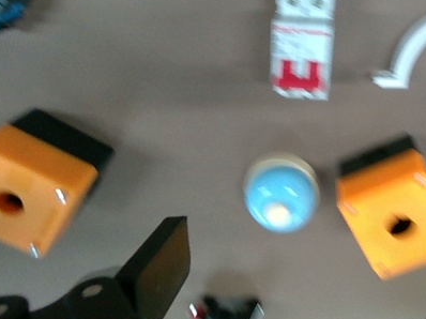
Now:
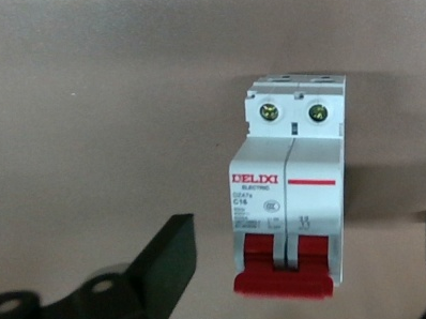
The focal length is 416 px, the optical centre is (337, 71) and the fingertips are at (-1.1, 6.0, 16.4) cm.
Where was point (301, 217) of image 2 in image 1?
[311, 52]
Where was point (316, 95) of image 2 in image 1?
out of view
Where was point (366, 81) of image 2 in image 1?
out of view
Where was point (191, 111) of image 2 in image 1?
[235, 5]
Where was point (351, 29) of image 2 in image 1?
out of view
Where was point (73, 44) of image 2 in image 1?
out of view
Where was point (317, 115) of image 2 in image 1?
[319, 4]
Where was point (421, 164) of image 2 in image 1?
[370, 43]
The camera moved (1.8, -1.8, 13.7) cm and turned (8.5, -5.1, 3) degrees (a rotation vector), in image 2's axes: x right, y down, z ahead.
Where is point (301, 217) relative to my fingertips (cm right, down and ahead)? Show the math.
Match in image 1: (311, 52)
Lens distortion: small
Corrected for the turn = (311, 52) rotated by (-8.5, 5.1, -3) degrees = (349, 114)
Disparity in y = 114 - 217 = -103 px
Pixels from centre = 114 - 71 = 43 px
Depth = (focal length * move down - pixels from centre * move ahead) / disparity = (416 * (-1.8) - 43 * 13.7) / (-103) = (-748.8 - 589.1) / (-103) = -1337.9 / (-103) = 13.0 cm
Right of the camera = (x - centre x) * depth / focal length = (301 - 337) * 13.0 / 416 = -1.1 cm
Down from the camera = (y - centre y) * depth / focal length = (217 - 71) * 13.0 / 416 = 4.6 cm
From the fingertips = (right, down, depth) - fingertips = (-1.1, 4.6, 13.0) - (-1.1, 6.0, 16.4) = (0.0, -1.4, -3.4) cm
Would closing now pinch that exact spot? maybe
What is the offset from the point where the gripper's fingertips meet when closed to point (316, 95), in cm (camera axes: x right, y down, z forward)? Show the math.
Match in image 1: out of view, so can't triangulate
Estimated depth ~ 14.7 cm
Right of the camera = (x - centre x) * depth / focal length = (316 - 337) * 14.7 / 416 = -0.7 cm
Down from the camera = (y - centre y) * depth / focal length = (95 - 71) * 14.7 / 416 = 0.8 cm
From the fingertips = (right, down, depth) - fingertips = (-0.7, 0.8, 14.7) - (-1.1, 6.0, 16.4) = (0.4, -5.2, -1.7) cm
Would closing now pinch that exact spot? no
